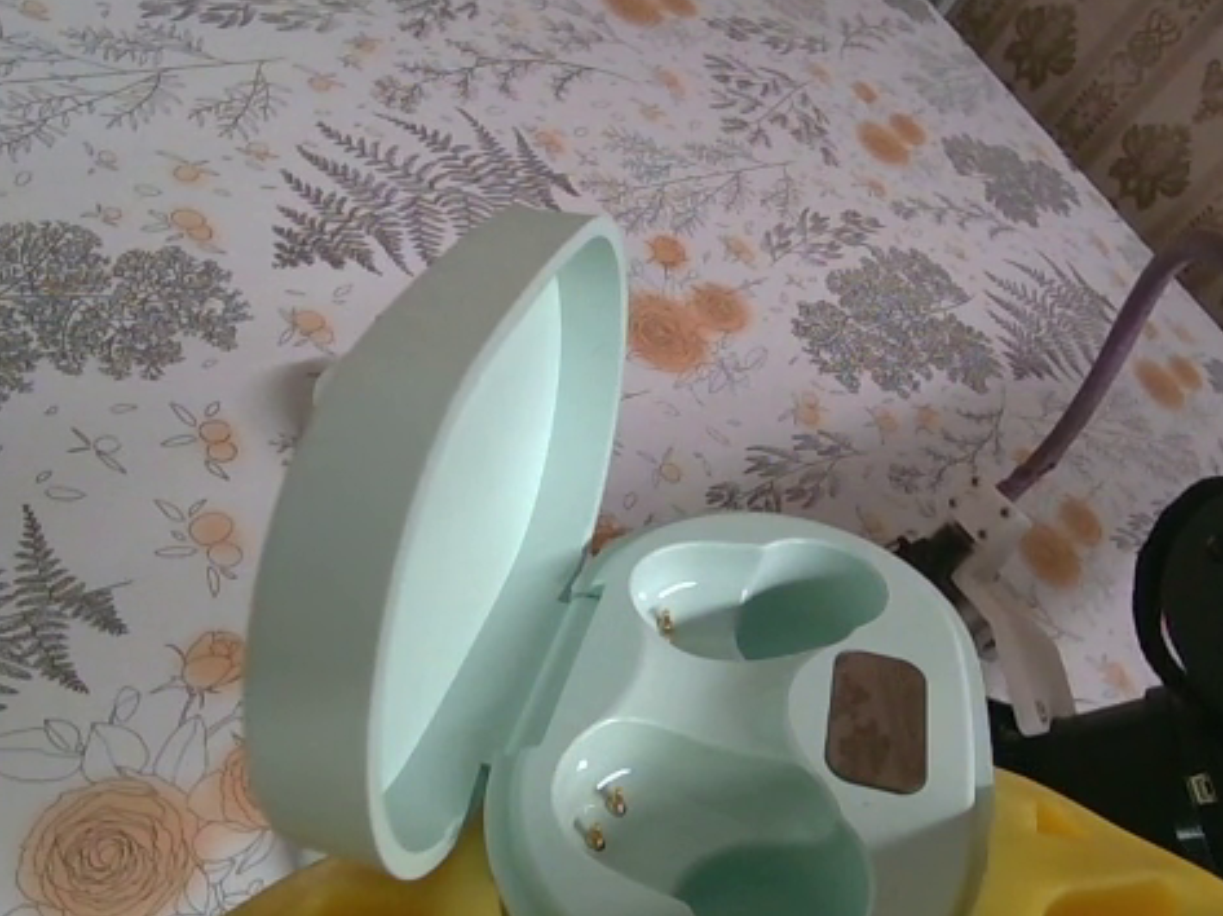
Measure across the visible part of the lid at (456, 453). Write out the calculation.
Real span ≈ 4.8 cm
Endpoints: (318, 847), (540, 214)
Apparent span = √((540 − 318)² + (847 − 214)²) = 671 px
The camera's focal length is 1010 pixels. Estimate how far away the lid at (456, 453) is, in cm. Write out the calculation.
Depth = focal length × real span ÷ apparent span = 1010 × 4.8 ÷ 671 = 7.2 cm
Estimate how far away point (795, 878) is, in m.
0.08
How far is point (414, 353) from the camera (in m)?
0.06
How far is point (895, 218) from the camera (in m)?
0.61
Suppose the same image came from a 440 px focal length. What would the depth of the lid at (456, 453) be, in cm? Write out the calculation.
Depth = focal length × real span ÷ apparent span = 440 × 4.8 ÷ 671 = 3.1 cm
